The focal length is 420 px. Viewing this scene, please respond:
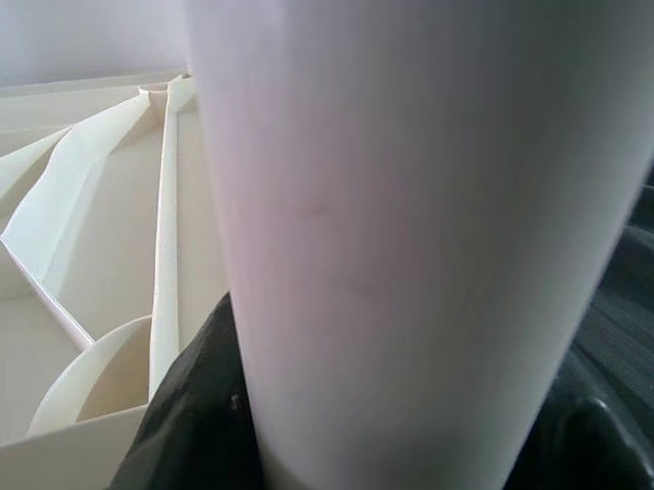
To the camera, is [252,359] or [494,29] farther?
[252,359]

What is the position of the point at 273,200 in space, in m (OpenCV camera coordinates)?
(-0.007, -0.005, 0.055)

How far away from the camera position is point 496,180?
0.153 feet

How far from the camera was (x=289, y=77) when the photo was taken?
47mm

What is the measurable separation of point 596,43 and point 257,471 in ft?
0.23

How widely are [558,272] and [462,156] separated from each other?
0.02m

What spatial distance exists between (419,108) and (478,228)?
0.052 ft

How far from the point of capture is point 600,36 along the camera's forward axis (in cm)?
4.1

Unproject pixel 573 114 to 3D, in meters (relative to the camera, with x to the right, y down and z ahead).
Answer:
(0.027, -0.013, 0.044)

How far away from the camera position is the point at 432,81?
0.04 meters

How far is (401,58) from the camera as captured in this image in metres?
0.04

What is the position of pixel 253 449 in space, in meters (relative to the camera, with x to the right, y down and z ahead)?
(-0.011, 0.031, 0.061)

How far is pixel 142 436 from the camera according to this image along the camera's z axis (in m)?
0.06

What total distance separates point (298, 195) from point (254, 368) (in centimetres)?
2.6

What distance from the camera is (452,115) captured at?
44mm

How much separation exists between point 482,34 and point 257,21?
0.03m

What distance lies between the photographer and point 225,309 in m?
0.07

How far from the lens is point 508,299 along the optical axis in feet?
0.18
